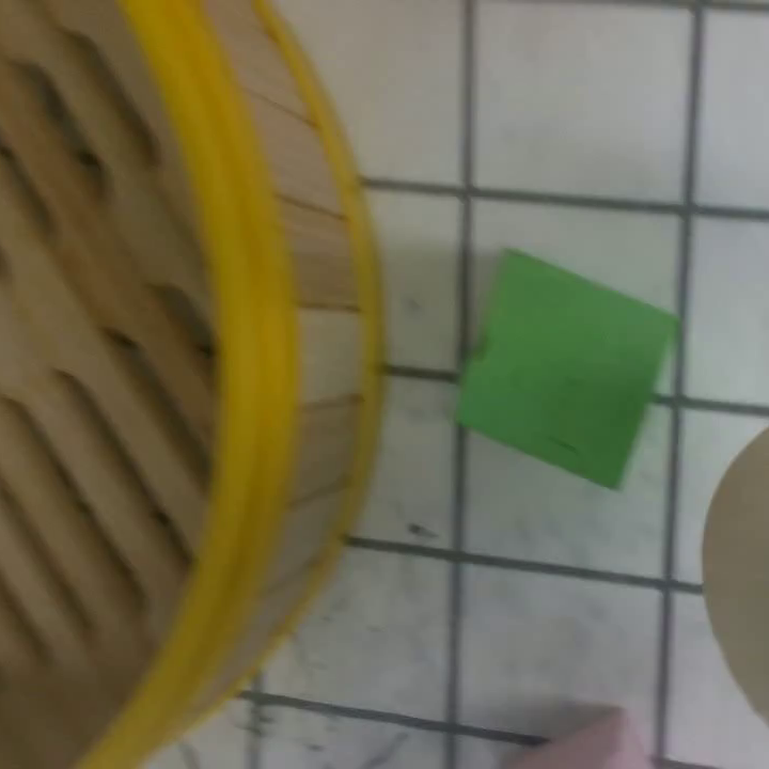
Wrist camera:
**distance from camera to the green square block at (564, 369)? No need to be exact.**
Its depth is about 7 inches.

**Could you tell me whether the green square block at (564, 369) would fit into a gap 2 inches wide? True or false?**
True

